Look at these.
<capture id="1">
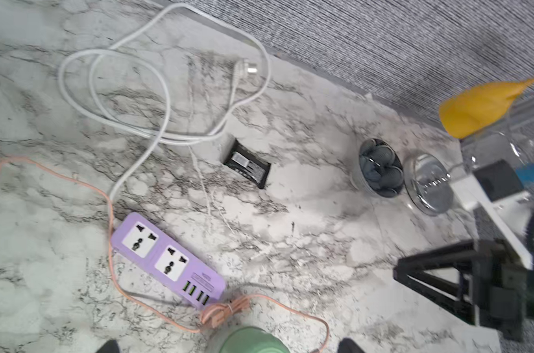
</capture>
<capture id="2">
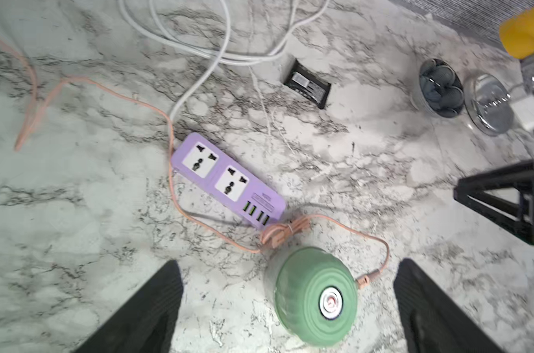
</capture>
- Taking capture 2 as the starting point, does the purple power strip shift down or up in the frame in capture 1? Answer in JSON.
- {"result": "down"}
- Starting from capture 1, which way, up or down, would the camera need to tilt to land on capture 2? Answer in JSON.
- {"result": "down"}
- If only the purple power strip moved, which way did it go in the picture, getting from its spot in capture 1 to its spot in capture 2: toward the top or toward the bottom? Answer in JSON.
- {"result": "toward the top"}
